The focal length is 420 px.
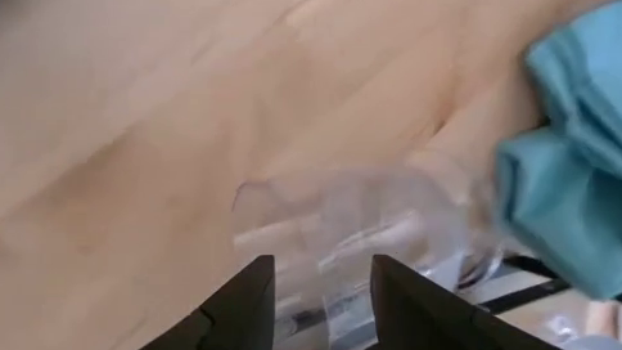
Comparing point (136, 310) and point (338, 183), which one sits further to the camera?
point (338, 183)

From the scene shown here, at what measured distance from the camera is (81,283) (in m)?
0.15

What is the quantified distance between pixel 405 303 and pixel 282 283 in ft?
0.31

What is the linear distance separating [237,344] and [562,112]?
0.845ft

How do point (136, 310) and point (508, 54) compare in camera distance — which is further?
point (508, 54)

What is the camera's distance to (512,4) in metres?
0.25

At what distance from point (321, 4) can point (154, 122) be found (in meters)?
0.09

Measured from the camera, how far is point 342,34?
19.4 cm

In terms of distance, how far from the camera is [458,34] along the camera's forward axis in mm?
230

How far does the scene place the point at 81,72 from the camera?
143 millimetres

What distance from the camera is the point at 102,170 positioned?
150 millimetres

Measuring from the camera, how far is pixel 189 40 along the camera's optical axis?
16.1 cm

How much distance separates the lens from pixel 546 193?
255 mm

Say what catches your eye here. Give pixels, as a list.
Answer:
- cup [357, 255]

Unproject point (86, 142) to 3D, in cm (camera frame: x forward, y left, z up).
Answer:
(14.6, 8.0, 1.2)

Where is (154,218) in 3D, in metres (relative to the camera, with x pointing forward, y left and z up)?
(0.161, 0.062, -0.017)

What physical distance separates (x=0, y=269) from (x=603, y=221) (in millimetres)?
307
